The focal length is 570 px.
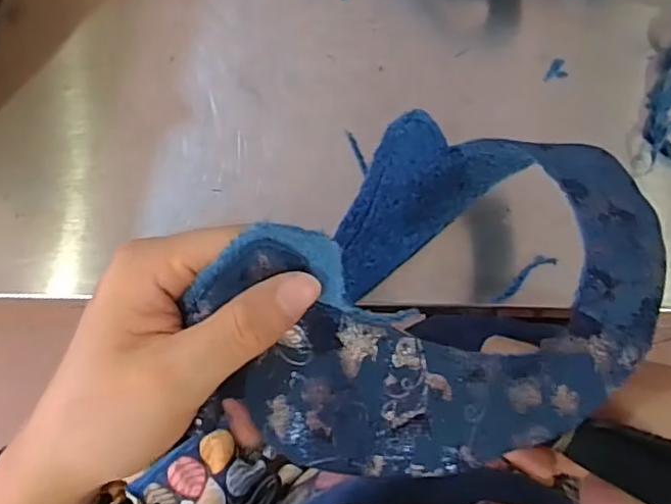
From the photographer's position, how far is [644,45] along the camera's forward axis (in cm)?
37.0

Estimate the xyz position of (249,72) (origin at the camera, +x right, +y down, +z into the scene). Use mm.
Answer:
(-55, -115, 356)

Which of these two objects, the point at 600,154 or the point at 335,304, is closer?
the point at 335,304

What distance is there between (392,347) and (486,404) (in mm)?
44

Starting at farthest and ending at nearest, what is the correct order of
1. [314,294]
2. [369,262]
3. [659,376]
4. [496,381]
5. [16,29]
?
[16,29] > [369,262] > [659,376] > [496,381] > [314,294]

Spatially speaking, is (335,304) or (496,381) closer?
(335,304)

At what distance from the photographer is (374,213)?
33.6 cm

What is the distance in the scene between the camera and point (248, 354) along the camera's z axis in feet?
0.596

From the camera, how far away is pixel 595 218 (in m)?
0.252

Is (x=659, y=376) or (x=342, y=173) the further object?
(x=342, y=173)

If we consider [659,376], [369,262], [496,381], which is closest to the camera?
[496,381]

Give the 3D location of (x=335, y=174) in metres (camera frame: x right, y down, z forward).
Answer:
(-0.001, -0.048, 0.348)

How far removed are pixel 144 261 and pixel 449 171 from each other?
18.2 cm

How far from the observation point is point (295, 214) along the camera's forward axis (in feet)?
1.132

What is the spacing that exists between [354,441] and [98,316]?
9.6cm

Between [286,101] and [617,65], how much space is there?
21.0 cm

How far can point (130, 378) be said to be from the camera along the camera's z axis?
0.586 feet

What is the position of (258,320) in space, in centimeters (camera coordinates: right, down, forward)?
(-2.4, 2.1, 18.1)

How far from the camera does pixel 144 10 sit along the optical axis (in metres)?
0.363

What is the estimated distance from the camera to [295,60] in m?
0.358

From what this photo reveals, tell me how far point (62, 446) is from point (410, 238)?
209 mm

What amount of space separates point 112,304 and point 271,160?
18.0 cm

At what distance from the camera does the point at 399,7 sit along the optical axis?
0.376 meters
